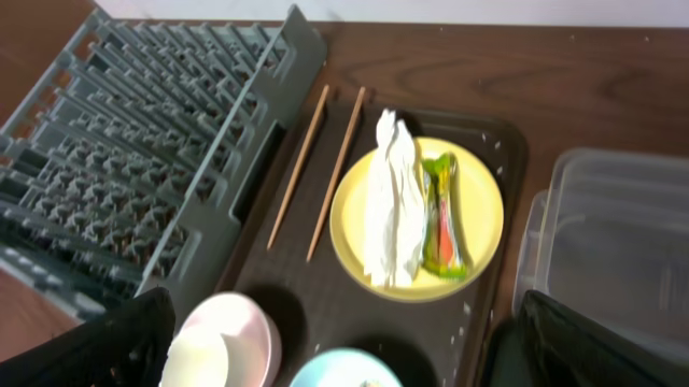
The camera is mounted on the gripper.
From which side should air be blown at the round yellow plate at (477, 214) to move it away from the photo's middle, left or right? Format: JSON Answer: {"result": "left"}
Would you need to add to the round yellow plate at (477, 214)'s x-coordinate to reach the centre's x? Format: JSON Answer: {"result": "no"}
